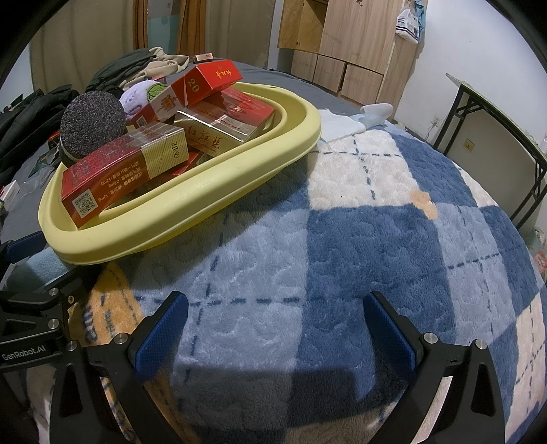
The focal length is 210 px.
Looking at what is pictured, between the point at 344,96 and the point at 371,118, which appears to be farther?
the point at 344,96

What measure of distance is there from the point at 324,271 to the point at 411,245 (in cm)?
6.7

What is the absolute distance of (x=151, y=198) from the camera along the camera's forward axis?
0.095m

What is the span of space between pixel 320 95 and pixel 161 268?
13.80 inches

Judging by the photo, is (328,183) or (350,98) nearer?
(328,183)

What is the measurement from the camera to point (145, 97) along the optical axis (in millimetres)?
158

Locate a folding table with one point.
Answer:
[495, 113]

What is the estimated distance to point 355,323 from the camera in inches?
3.76

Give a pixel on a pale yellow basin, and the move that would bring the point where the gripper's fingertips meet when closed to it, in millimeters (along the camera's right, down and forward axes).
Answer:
(218, 191), offset (-29, -58, -26)

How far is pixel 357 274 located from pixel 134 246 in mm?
118

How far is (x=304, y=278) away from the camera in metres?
0.110

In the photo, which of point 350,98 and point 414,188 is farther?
point 350,98

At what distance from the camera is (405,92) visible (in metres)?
1.318

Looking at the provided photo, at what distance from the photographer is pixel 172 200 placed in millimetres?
92

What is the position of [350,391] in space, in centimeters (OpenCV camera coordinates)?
(3.5, 7.4, 7.5)

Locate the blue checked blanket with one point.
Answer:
[376, 222]

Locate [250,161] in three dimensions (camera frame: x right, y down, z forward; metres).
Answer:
(-0.013, -0.039, 0.110)

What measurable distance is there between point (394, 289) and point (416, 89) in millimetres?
2062

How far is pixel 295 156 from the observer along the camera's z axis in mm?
128

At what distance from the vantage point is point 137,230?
0.085m
